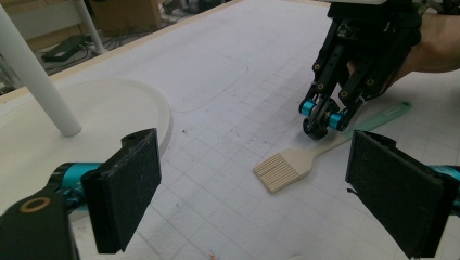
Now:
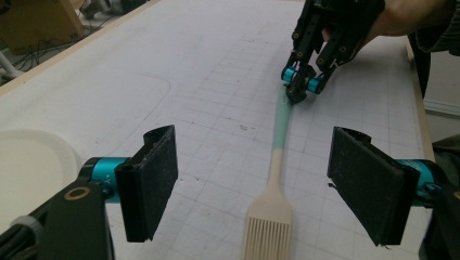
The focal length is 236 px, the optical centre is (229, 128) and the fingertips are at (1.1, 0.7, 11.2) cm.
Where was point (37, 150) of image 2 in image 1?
[140, 96]
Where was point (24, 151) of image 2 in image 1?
[131, 95]
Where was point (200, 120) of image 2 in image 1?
[272, 99]
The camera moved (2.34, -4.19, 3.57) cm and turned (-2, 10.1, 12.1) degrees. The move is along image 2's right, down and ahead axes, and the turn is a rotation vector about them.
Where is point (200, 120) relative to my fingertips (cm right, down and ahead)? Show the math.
Match in image 1: (272, 99)
Lens distortion: small
Corrected for the turn = (272, 99) rotated by (2, -10.1, -12.1) degrees = (223, 87)
Shift in y = 87 - 120 = -33 px
Pixels from centre = 87 - 128 = -41 px
Depth = (focal length * move down - pixels from centre * move ahead) / shift = (236 * (-4.19) - (-41) * 3.57) / (-33) = (-988.84 - (-146.37)) / (-33) = -842.47 / (-33) = 25.5 cm
Right of the camera = (x - centre x) * depth / focal length = (200 - 229) * 25.5 / 236 = -3.1 cm
Down from the camera = (y - centre y) * depth / focal length = (120 - 128) * 25.5 / 236 = -0.9 cm
Offset = (right, down, depth) - fingertips = (-3.1, -0.9, 25.5) - (1.1, 0.7, 11.2) = (-4.2, -1.6, 14.3) cm
Between the fingers? no
